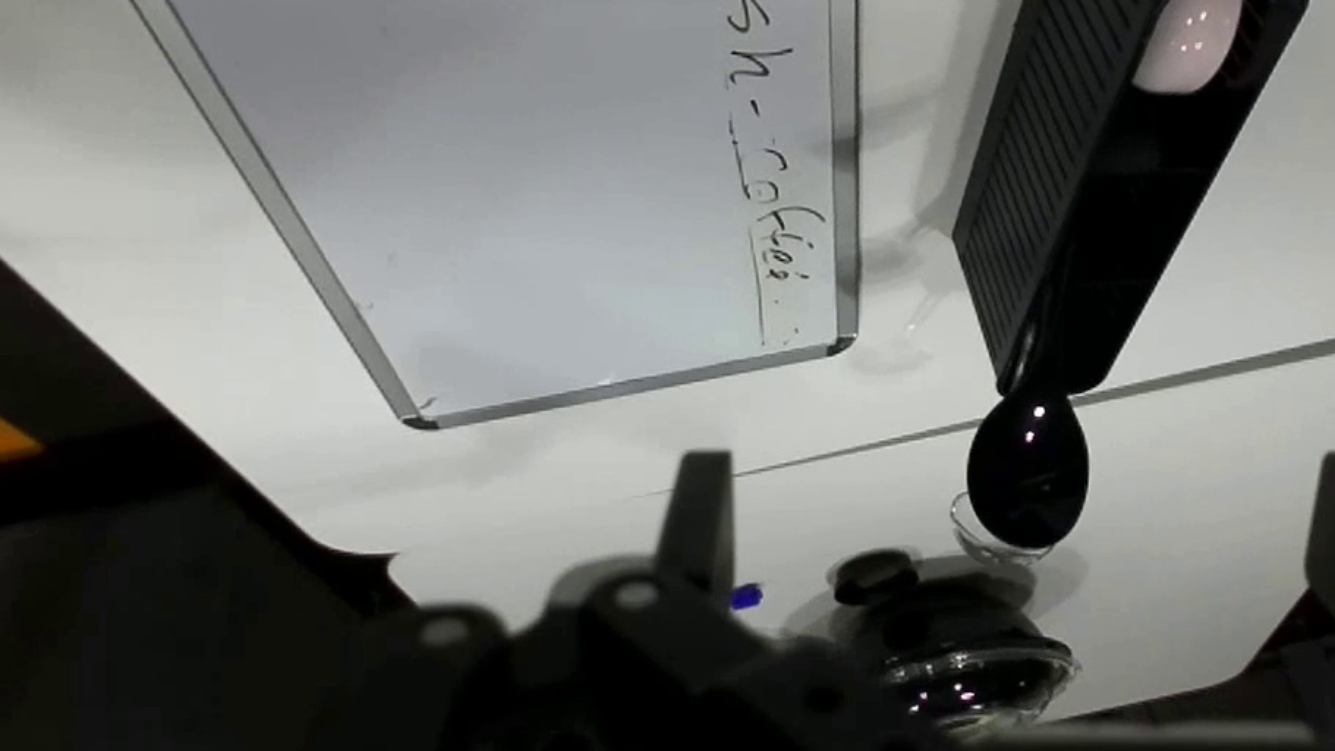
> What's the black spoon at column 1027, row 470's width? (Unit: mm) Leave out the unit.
54
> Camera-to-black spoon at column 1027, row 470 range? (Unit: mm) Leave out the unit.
463
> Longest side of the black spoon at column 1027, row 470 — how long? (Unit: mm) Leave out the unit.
75
